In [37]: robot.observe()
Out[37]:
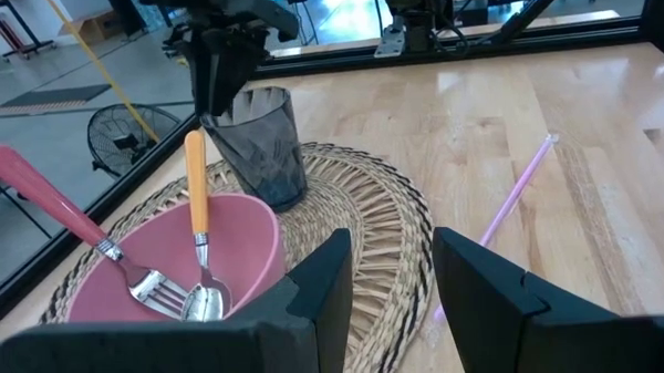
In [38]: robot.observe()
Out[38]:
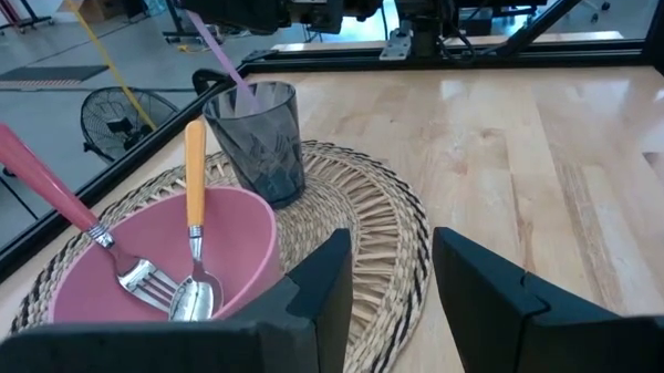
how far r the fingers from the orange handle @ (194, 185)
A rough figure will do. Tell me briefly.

That's about 238 mm.

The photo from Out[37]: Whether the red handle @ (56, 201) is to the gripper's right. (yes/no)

No.

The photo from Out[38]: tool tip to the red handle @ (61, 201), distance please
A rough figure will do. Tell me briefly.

Something like 267 mm.

